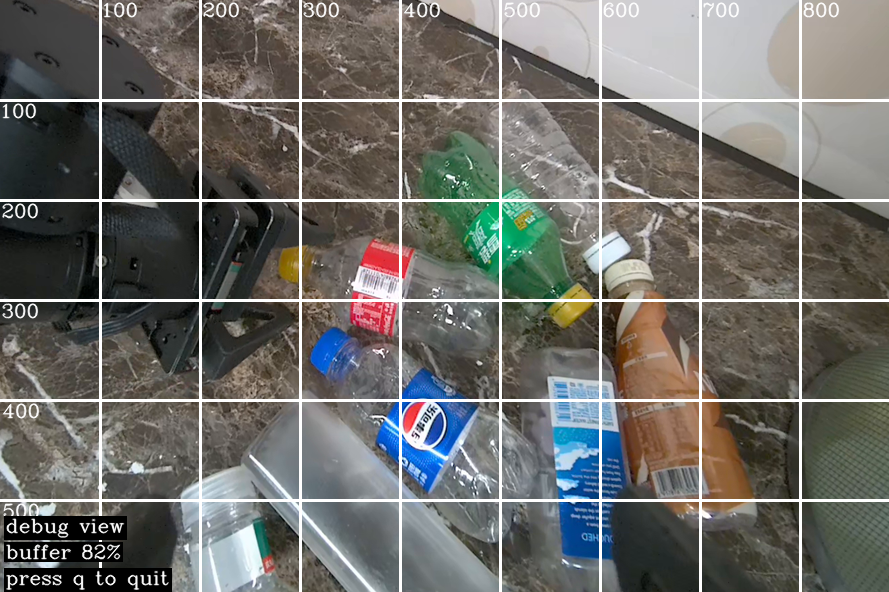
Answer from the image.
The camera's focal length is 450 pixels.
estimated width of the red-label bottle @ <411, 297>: 0.060 meters
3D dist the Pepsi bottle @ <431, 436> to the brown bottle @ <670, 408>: 0.145 meters
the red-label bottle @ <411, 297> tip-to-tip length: 0.148 meters
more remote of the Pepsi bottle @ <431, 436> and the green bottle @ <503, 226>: the green bottle
